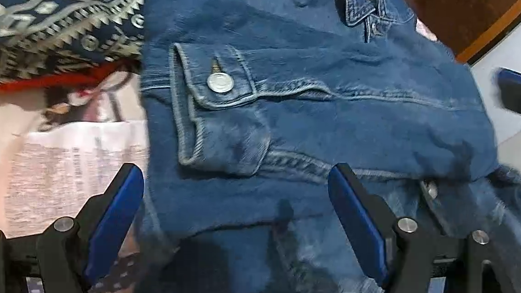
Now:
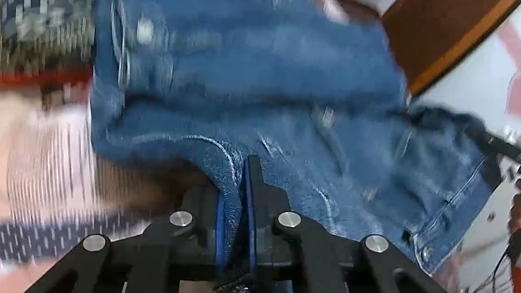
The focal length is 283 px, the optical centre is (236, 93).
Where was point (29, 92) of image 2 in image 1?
[30, 98]
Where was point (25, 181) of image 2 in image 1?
[28, 215]
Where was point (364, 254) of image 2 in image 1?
on the gripper
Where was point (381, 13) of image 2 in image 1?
out of view
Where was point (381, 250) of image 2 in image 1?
on the gripper
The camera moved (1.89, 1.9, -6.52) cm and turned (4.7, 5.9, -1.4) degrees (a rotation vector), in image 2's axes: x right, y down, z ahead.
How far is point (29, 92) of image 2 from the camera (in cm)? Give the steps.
Same point in image 1: (30, 98)
Lens distortion: too large to triangulate
Depth by eye: about 26.4 cm
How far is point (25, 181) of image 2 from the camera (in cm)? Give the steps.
Same point in image 1: (28, 215)
Lens distortion: too large to triangulate
Depth by eye: about 19.7 cm
